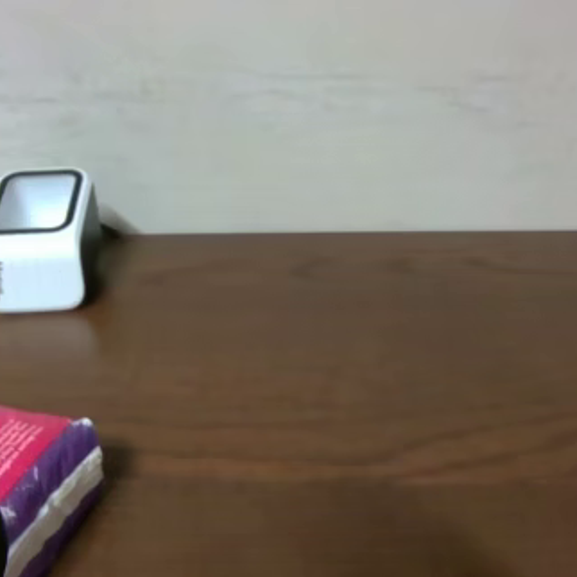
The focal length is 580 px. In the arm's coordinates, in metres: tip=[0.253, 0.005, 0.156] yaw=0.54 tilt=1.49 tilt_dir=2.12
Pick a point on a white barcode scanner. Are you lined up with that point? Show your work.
White barcode scanner: at (34, 241)
Spot straight below the gripper: below the image
Offset right in the image ~ -0.201 m
Offset up in the image ~ 0.362 m
Image right, in the arm's axes = (cos(yaw), sin(yaw)) = (cos(0.54), sin(0.54)) = (0.858, 0.514)
Image up, in the arm's axes = (-sin(yaw), cos(yaw)) = (-0.514, 0.858)
Move = offset right * image right + offset up * image up = -0.201 * (0.858, 0.514) + 0.362 * (-0.514, 0.858) = (-0.359, 0.207) m
Goal = tip + move = (0.253, 0.005) + (-0.359, 0.207) = (-0.106, 0.212) m
Distance to move = sqrt((-0.359)**2 + 0.207**2) = 0.414 m
Lined up (within 0.02 m)? 0.414 >= 0.02, so no
